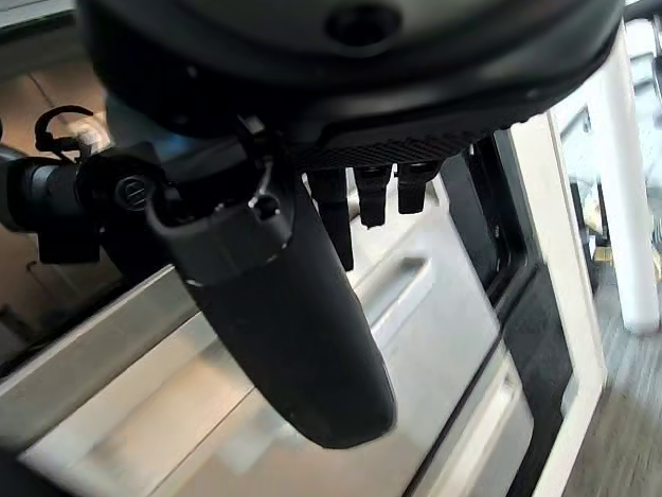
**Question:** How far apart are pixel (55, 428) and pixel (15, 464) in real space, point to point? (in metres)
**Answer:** It comes to 0.015 m.

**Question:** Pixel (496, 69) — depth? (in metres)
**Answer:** The depth is 0.044 m.

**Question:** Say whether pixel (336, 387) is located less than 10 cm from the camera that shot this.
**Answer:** Yep

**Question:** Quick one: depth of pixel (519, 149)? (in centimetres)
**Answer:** Roughly 32.5 cm.

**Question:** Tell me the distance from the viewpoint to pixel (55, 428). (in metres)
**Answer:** About 0.106 m.

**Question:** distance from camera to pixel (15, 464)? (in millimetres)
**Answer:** Roughly 99 mm from the viewpoint.

